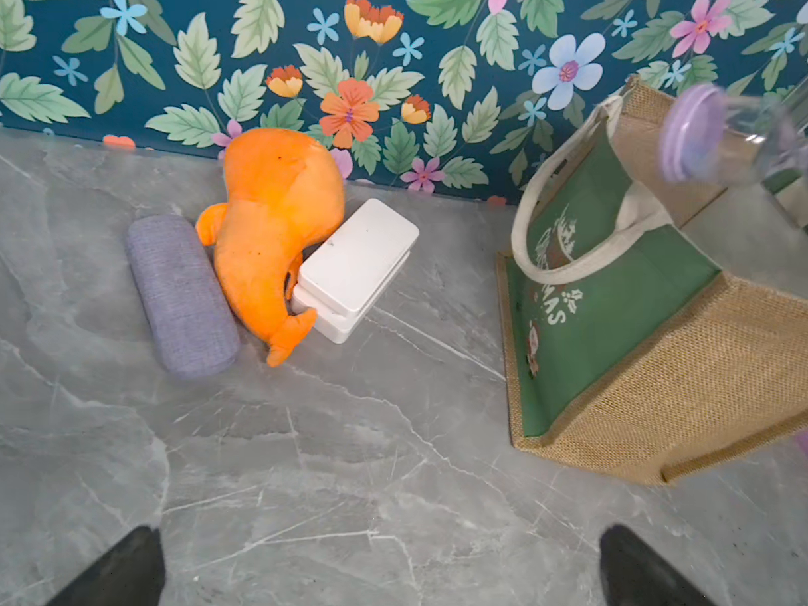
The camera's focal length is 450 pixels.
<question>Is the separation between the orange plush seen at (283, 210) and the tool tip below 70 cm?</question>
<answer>Yep.</answer>
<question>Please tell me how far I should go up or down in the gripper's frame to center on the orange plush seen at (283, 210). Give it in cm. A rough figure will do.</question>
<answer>3 down</answer>
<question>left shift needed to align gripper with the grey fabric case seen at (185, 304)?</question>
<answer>Yep.</answer>
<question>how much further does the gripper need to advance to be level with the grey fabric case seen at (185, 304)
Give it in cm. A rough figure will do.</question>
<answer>26</answer>
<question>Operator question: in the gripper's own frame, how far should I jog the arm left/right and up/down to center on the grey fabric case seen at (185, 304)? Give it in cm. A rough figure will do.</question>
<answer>16 to the left, then 8 down</answer>
